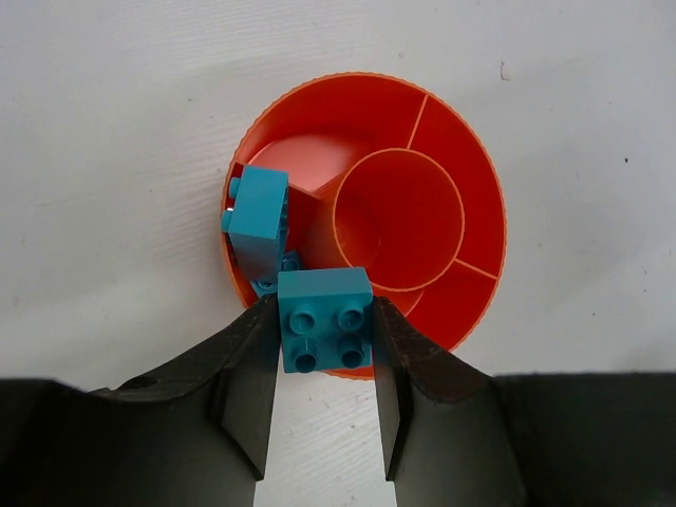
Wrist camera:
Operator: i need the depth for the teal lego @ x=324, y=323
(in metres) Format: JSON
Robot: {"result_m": 0.139}
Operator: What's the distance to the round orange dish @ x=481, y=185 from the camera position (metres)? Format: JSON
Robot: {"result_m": 0.231}
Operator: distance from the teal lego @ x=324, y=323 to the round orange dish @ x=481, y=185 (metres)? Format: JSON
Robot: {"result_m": 0.139}
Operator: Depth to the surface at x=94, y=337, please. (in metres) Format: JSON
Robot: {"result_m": 0.244}
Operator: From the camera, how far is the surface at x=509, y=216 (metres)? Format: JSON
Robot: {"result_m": 0.335}
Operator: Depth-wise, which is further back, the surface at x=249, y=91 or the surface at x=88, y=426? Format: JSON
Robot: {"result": "surface at x=249, y=91"}
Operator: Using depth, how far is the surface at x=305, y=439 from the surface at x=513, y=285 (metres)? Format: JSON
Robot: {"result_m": 0.201}
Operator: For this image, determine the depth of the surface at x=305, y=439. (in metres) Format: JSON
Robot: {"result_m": 0.281}
